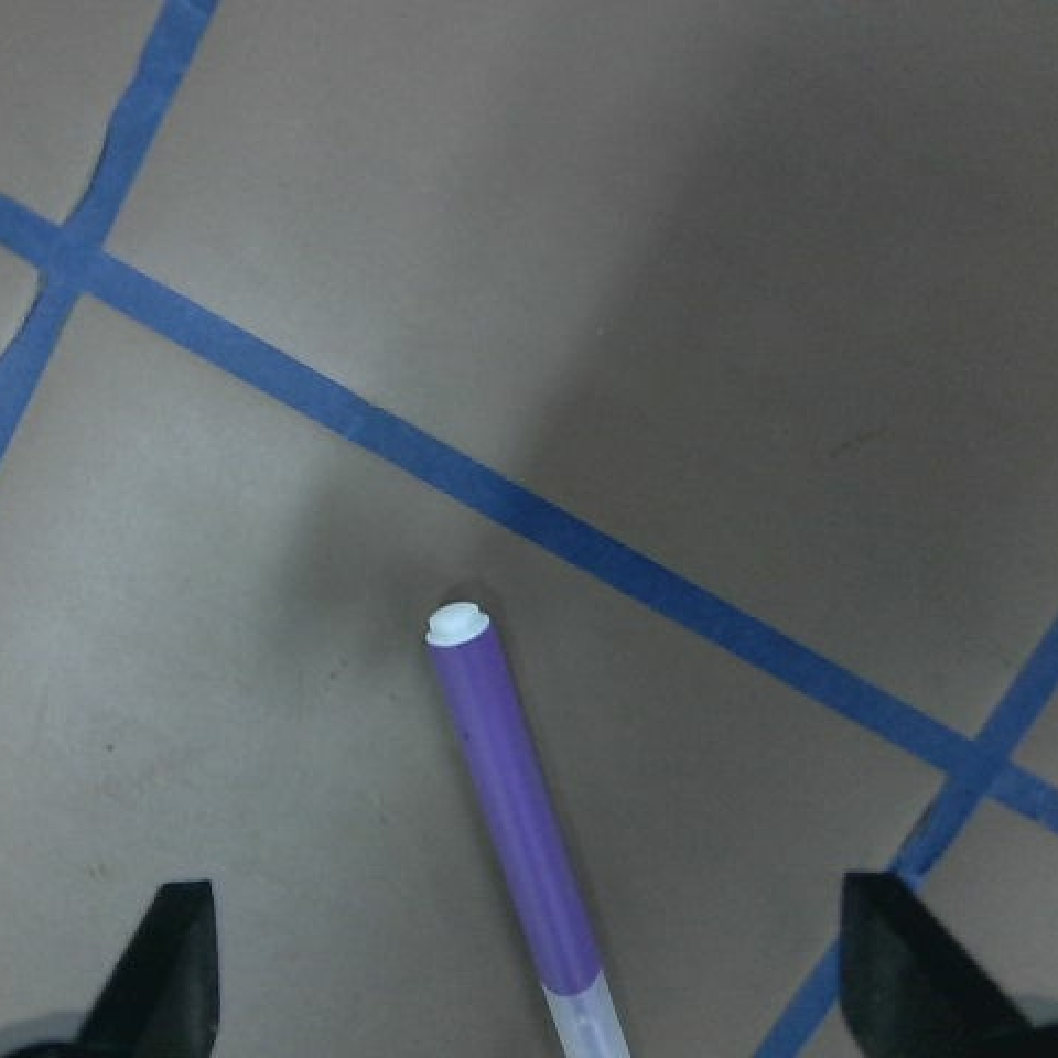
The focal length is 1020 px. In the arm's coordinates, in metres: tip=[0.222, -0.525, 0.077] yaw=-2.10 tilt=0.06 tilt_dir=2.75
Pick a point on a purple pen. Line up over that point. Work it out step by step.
Purple pen: at (463, 640)
Where the gripper would land: (496, 728)
Error right in the picture ≈ -0.007 m
Error up in the picture ≈ 0.022 m
Picture right, in the arm's axes = (cos(yaw), sin(yaw)) = (cos(-2.10), sin(-2.10)) = (-0.505, -0.863)
Picture up, in the arm's axes = (-sin(yaw), cos(yaw)) = (0.863, -0.505)
Move = error right · picture right + error up · picture up = -0.007 · (-0.505, -0.863) + 0.022 · (0.863, -0.505) = (0.023, -0.005) m
Goal = tip + move = (0.222, -0.525) + (0.023, -0.005) = (0.245, -0.530) m
Length of the move = √(0.023² + (-0.005)²) = 0.024 m
Lined up before moving (within 0.02 m)? 0.024 ≥ 0.02, so no
